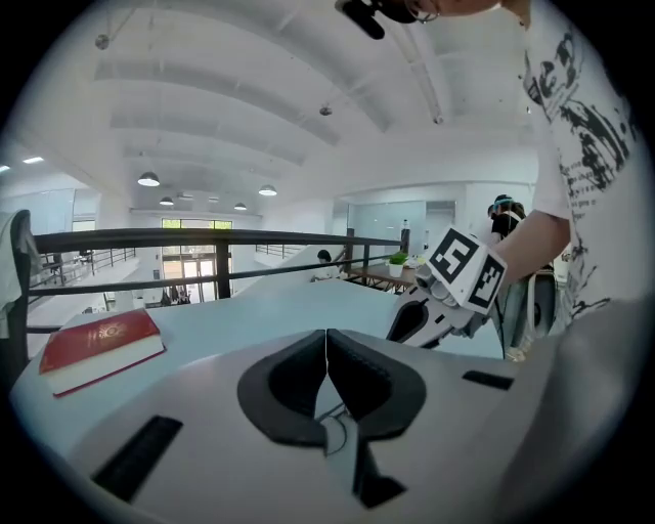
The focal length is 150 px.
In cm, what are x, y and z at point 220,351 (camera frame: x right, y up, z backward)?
(-21.8, -19.7, -25.4)

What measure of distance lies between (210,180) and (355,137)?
4.771 metres

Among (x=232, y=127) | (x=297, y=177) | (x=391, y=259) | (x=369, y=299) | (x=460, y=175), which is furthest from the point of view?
(x=297, y=177)

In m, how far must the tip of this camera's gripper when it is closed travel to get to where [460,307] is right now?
0.141

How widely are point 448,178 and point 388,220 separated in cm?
261.8

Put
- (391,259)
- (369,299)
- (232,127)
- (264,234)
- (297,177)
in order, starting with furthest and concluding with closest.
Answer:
(297,177)
(232,127)
(391,259)
(264,234)
(369,299)

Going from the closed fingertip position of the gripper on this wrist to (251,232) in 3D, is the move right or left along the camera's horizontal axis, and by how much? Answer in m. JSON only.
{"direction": "left", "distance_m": 0.389}

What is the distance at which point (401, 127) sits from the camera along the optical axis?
2.625 m

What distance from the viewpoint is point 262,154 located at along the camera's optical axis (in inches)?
150.86

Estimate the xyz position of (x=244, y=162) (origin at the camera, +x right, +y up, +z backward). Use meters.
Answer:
(-2.540, 2.984, -4.040)

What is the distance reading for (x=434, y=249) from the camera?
0.564ft

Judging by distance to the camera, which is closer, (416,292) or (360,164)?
(416,292)

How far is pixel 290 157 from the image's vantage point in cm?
419.4

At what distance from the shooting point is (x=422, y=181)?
8.723ft

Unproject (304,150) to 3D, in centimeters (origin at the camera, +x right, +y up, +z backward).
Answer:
(-62.7, 321.1, -407.7)

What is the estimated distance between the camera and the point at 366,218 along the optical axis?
5.298 metres

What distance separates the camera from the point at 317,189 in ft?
15.109

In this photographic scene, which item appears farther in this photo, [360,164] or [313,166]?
[313,166]

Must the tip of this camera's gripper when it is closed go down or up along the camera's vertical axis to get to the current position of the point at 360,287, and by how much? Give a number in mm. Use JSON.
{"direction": "down", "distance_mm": 103}

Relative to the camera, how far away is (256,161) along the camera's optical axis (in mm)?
4165

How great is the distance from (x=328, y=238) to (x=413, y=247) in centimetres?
433.9

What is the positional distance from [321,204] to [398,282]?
4.127m

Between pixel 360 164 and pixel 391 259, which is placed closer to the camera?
pixel 391 259

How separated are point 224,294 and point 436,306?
0.824 m

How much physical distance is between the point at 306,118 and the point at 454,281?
420.6 cm

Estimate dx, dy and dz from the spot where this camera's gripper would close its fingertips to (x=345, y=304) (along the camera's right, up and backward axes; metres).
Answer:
(0.067, -0.123, -0.447)

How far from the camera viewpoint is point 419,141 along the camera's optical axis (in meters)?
2.477
